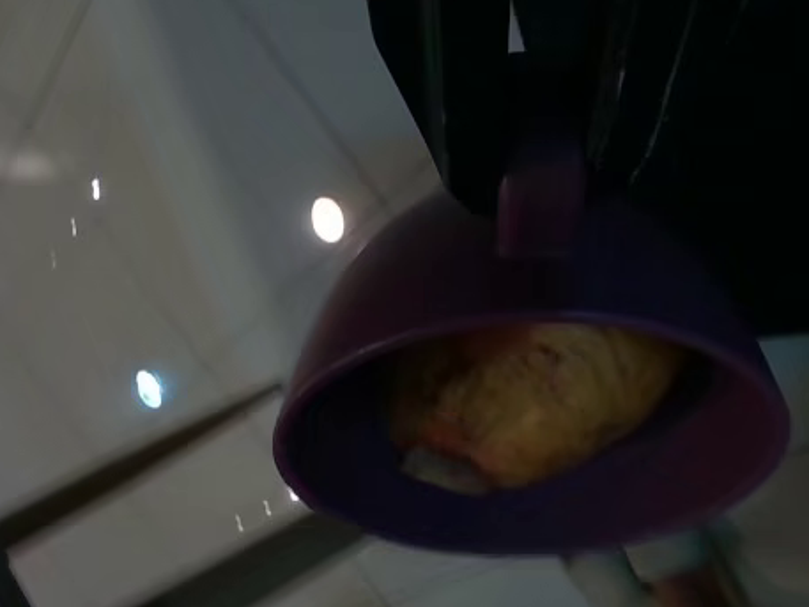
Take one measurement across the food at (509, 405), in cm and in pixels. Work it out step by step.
True span: about 6.8 cm
Edge pixels: (391, 427), (678, 375)
Span in pixels = sqrt((678 - 391)^2 + (427 - 375)^2) = 292 px
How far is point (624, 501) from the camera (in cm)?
19.3
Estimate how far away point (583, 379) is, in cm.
14.4
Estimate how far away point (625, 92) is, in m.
0.07
